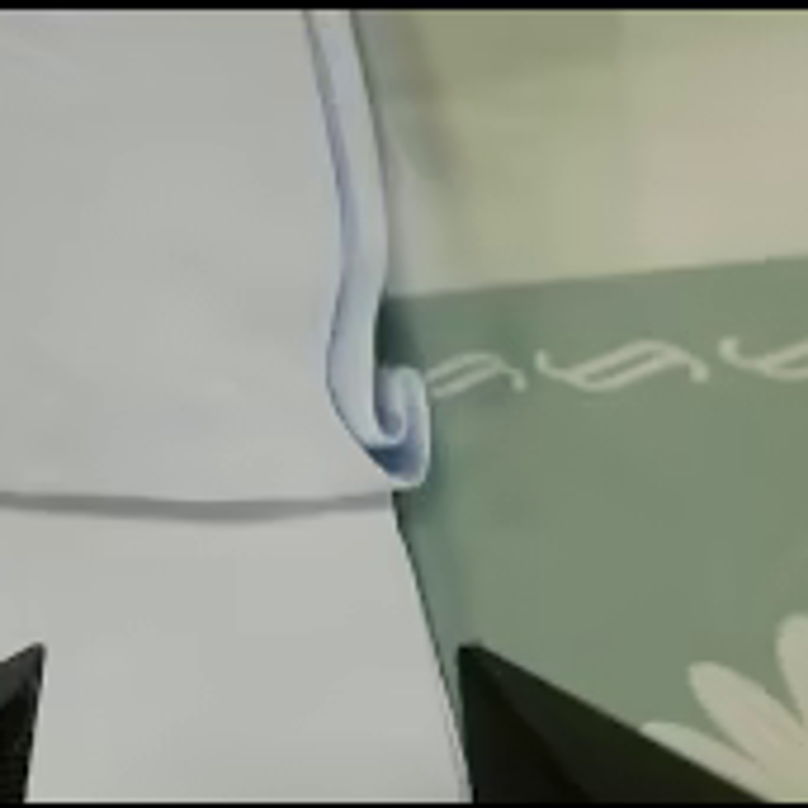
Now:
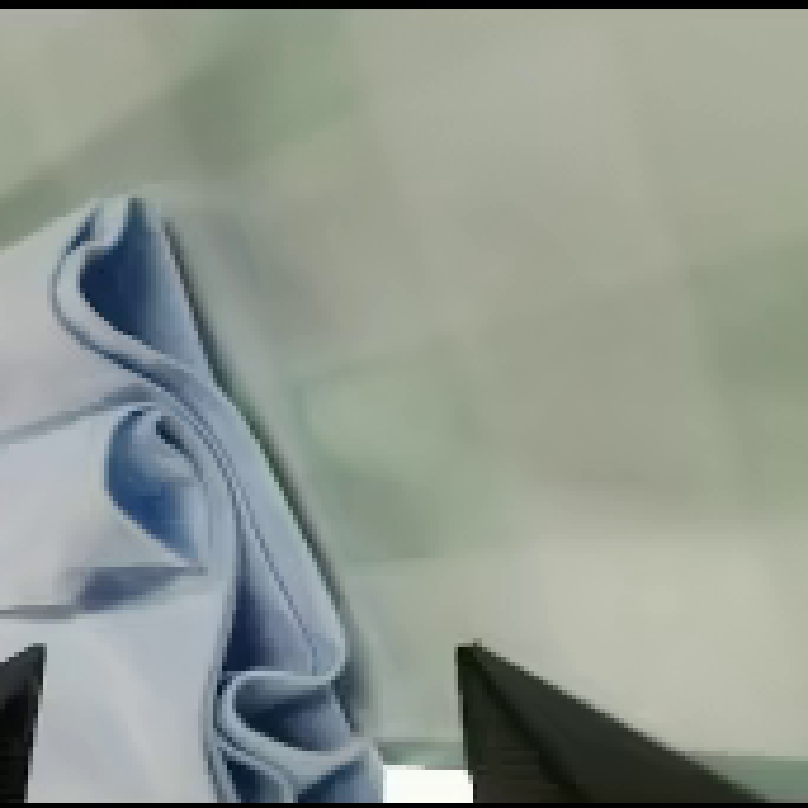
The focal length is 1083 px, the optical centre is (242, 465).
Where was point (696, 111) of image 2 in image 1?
out of view
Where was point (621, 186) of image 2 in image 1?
out of view
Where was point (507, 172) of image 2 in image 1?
out of view
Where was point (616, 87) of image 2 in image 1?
out of view
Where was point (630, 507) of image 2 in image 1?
out of view
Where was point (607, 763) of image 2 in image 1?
on the gripper
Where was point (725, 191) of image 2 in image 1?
out of view
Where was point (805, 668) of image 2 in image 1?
out of view
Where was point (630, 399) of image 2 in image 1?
out of view
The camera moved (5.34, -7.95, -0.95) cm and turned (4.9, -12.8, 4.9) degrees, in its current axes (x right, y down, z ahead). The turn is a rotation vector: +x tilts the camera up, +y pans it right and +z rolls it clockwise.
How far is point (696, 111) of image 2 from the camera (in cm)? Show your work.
Match in image 1: out of view, so can't triangulate
Estimated depth ≈ 15.2 cm
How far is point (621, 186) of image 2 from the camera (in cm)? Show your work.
Match in image 1: out of view, so can't triangulate
Estimated depth ≈ 16.3 cm
